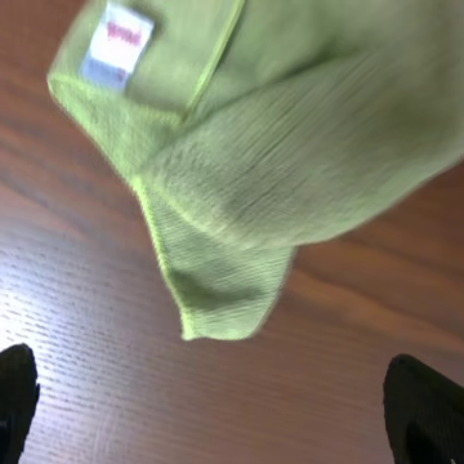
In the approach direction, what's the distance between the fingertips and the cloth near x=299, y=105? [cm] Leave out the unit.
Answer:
13.9
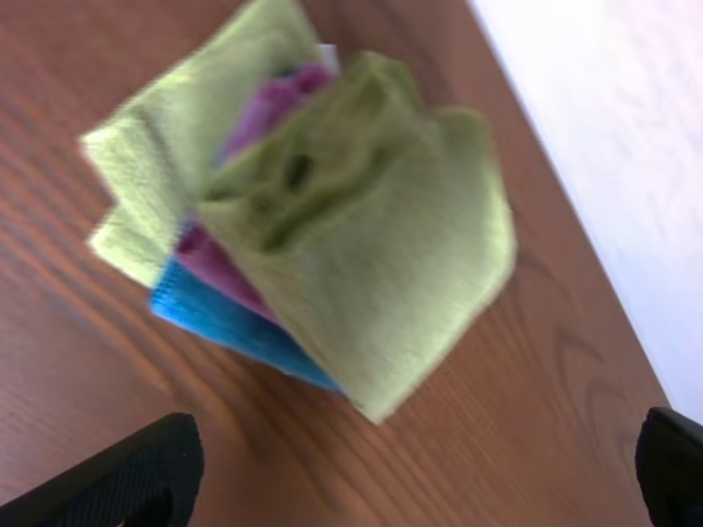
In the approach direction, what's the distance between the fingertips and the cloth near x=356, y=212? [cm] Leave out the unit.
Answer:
12.2
